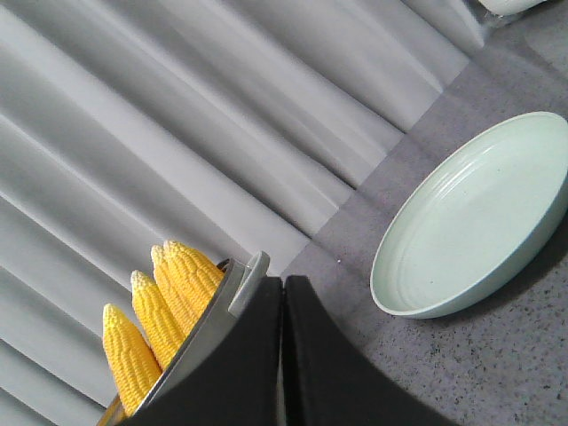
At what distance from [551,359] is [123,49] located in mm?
738

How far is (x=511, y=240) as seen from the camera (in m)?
0.301

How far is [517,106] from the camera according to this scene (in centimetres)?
45.3

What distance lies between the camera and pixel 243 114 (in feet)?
2.455

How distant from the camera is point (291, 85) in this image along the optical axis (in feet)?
2.445

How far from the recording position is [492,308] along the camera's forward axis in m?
0.284

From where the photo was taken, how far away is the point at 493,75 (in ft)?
1.892

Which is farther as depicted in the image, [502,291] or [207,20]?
[207,20]

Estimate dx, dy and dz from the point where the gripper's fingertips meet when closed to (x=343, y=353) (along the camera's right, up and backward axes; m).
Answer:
(0.011, 0.002, 0.041)

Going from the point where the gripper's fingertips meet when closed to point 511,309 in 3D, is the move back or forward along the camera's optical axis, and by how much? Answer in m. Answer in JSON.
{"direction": "forward", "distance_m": 0.149}

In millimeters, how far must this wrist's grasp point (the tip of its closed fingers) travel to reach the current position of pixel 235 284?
272

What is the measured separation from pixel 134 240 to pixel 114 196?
10.5cm

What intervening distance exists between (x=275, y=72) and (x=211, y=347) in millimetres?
520

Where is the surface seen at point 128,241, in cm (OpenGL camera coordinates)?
(-30.3, -8.4, -86.6)

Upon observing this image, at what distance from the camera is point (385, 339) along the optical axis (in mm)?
369

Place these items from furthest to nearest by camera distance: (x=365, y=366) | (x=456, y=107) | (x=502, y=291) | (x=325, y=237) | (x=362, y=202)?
1. (x=325, y=237)
2. (x=362, y=202)
3. (x=456, y=107)
4. (x=502, y=291)
5. (x=365, y=366)

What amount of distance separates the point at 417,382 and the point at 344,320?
0.167 metres

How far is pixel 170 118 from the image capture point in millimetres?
779

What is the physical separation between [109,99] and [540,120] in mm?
657

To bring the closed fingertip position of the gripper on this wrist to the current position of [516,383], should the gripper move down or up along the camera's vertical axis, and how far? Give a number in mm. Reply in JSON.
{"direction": "down", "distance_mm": 67}

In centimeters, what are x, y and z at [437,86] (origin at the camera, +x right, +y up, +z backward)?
(25.6, 18.6, -72.7)

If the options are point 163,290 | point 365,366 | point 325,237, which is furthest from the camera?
point 325,237

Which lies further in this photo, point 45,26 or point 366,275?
point 45,26

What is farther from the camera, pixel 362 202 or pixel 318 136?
pixel 318 136

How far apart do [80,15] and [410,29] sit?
0.538 m

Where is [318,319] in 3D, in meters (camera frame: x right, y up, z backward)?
(0.007, -0.025, -0.091)

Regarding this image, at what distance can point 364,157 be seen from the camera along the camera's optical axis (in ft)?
2.548
